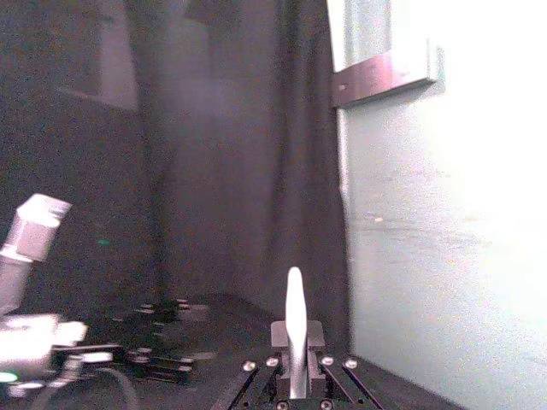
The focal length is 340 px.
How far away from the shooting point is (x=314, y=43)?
862mm

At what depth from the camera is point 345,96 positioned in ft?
2.727

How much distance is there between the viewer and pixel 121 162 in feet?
2.413

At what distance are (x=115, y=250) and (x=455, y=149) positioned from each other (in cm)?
74.8

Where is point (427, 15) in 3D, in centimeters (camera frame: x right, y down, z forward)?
(31.9, -39.2, 68.7)

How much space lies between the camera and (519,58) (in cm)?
56.8

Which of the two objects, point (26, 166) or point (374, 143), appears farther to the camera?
point (374, 143)

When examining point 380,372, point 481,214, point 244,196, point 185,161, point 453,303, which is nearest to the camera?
point 380,372

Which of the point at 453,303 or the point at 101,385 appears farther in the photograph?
the point at 453,303

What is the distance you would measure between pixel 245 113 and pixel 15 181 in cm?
50.8

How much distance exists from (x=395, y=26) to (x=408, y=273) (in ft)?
1.830

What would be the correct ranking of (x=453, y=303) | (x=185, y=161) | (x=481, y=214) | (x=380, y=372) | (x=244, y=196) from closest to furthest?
1. (x=380, y=372)
2. (x=481, y=214)
3. (x=453, y=303)
4. (x=185, y=161)
5. (x=244, y=196)

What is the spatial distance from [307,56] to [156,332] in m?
0.753

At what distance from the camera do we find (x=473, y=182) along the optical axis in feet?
2.100

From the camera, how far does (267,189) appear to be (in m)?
0.866

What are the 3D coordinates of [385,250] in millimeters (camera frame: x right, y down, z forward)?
(271, 108, 808)

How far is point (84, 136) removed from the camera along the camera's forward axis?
27.57 inches

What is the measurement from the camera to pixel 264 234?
2.871 ft

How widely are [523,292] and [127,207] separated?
0.795 metres

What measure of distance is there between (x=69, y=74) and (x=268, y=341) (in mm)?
654

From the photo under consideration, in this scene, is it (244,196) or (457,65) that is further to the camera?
(244,196)

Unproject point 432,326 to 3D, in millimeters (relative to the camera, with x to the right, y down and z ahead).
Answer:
(344, 262, 724)

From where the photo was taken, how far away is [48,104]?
67.0 cm
